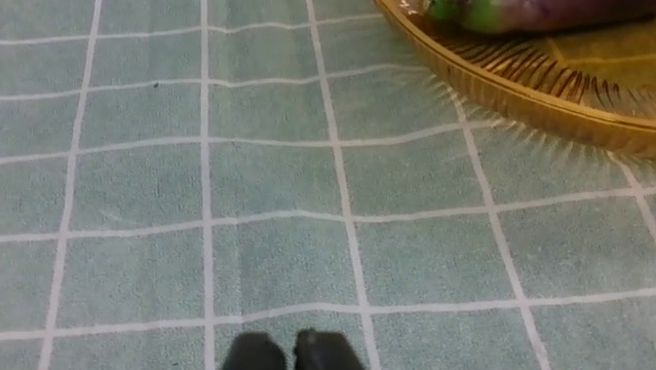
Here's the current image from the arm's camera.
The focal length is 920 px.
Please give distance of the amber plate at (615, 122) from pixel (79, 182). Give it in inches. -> About 7.1 inches.
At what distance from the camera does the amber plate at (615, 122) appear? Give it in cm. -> 30.0 centimeters, roughly.
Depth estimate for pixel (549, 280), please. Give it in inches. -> Roughly 11.5 inches from the viewpoint.
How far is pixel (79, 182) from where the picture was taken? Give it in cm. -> Looks like 32.1 centimeters.
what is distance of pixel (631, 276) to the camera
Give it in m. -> Looks like 0.292 meters.
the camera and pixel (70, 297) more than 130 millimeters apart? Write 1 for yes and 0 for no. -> 1
